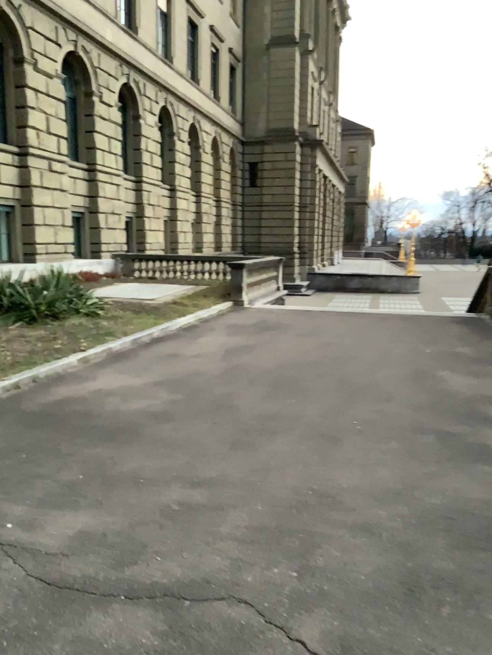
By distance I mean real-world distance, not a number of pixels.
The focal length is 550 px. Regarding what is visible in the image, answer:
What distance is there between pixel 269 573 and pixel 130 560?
67cm

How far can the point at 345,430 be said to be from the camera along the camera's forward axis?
15.2 feet

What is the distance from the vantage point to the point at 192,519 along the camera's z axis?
3043 millimetres

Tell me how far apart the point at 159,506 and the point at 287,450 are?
127 cm

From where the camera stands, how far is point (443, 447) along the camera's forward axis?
168 inches

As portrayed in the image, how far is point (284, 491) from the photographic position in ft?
11.3

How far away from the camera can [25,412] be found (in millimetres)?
4777

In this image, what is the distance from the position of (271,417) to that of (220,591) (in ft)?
8.15

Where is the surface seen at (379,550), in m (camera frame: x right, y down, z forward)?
(0.70, 1.19, 2.83)

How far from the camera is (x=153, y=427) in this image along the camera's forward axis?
4.46 m

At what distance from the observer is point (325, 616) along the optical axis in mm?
2311

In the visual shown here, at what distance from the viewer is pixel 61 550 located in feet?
8.85

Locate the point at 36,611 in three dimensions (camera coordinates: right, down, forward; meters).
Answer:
(-0.86, 1.21, 2.26)

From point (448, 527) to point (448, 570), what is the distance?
437 millimetres

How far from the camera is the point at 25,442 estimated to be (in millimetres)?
4070

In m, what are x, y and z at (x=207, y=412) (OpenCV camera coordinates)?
(-0.34, 0.83, 4.92)
